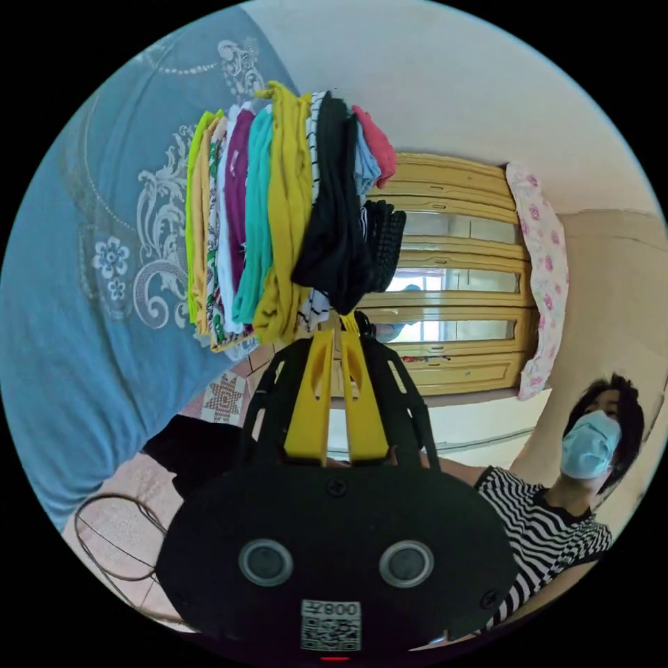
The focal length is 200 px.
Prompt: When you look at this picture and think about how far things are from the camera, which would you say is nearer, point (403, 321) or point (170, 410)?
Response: point (170, 410)

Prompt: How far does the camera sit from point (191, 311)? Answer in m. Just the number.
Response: 0.3

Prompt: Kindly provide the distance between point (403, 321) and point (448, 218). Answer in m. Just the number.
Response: 1.1

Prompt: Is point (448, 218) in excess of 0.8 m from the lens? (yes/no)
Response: Yes.

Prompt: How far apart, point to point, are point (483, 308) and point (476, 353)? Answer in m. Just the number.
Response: 0.5

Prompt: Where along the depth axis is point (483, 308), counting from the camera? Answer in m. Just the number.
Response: 1.6

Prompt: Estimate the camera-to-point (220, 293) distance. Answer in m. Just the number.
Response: 0.3

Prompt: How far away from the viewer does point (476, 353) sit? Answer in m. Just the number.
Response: 1.8

